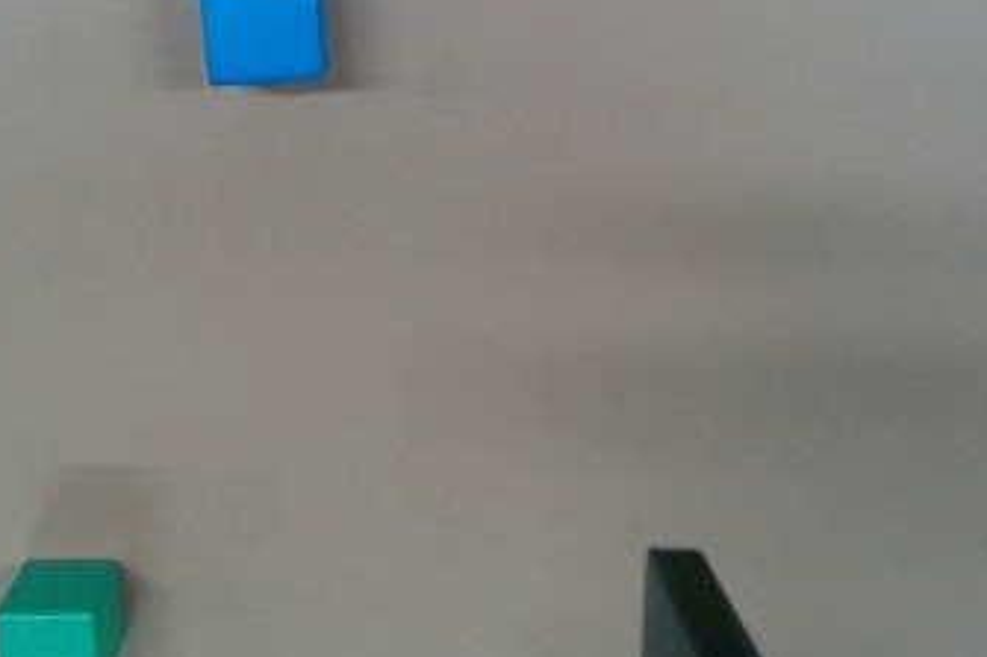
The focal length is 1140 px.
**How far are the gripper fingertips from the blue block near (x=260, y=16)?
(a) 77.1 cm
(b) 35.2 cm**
(b) 35.2 cm

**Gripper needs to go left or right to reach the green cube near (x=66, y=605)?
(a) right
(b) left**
(b) left

